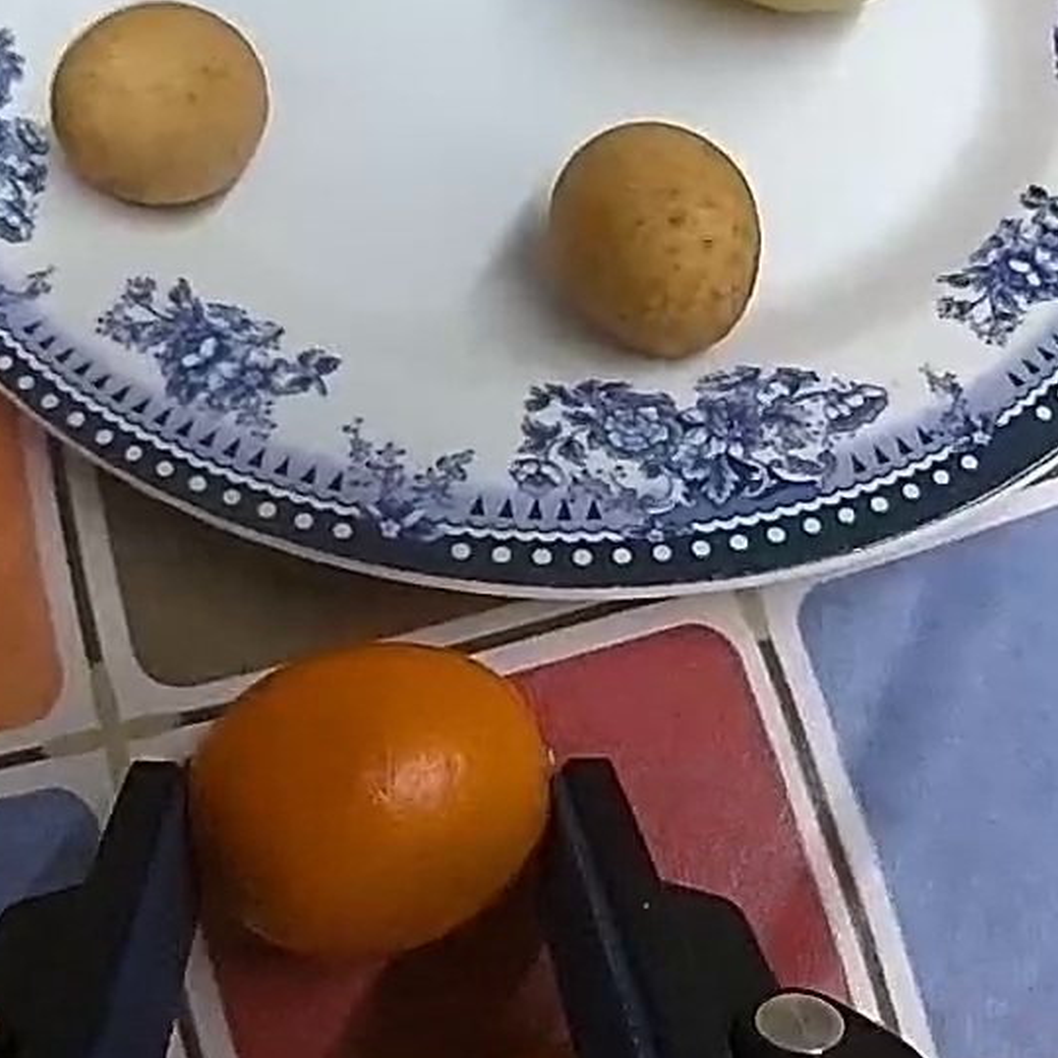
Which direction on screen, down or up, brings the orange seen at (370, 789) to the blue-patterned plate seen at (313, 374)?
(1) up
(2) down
(1) up
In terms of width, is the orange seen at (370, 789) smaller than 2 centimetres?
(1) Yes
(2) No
(2) No
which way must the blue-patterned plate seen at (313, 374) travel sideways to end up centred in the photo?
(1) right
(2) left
(1) right
